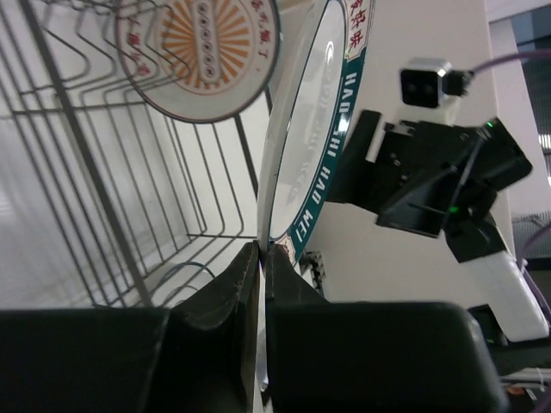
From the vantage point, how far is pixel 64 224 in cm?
32.3

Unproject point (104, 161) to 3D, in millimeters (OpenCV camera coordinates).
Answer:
(-195, -51, 376)

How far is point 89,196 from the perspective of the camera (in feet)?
1.16

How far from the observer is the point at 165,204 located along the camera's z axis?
0.46 metres

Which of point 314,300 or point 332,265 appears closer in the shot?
point 314,300

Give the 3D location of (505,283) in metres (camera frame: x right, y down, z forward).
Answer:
(0.299, 0.101, 0.440)

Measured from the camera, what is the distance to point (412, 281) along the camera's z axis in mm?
1008

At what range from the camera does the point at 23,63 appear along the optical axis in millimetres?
307

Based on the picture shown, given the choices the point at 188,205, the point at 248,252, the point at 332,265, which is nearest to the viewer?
the point at 248,252

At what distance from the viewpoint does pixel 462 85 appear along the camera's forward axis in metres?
0.31

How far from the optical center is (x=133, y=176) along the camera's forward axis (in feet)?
1.35

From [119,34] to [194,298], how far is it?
0.43m

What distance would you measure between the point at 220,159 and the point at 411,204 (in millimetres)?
401

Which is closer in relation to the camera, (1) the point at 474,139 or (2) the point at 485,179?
(1) the point at 474,139

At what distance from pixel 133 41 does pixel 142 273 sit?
0.28 meters

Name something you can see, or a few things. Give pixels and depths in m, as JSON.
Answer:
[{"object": "orange-centred plate", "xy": [202, 52], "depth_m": 0.402}, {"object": "rack", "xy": [129, 172], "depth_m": 0.407}]

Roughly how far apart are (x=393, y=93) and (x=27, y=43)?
2.812 feet

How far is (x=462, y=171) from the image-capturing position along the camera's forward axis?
288mm
